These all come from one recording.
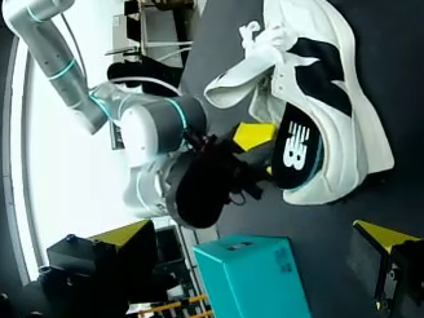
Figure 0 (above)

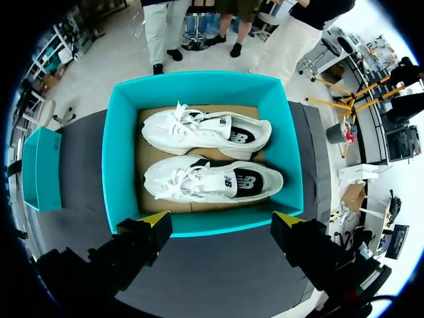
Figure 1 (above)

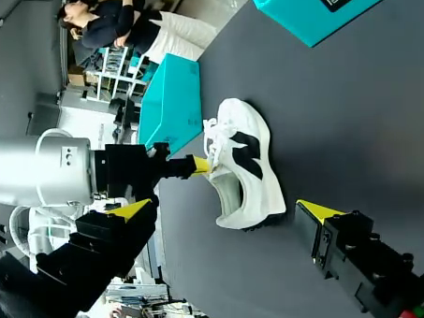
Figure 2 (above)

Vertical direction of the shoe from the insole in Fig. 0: up
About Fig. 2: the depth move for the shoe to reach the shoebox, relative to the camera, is closer
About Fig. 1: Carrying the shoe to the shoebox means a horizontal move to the right in the frame.
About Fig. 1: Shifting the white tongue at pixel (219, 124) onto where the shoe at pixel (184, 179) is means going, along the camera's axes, 6 cm left, 10 cm down and 1 cm back.
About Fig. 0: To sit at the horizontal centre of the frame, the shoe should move left.
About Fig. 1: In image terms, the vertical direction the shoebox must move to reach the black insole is down.
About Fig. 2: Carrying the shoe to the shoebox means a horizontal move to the right in the frame.
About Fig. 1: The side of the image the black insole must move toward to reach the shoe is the left.
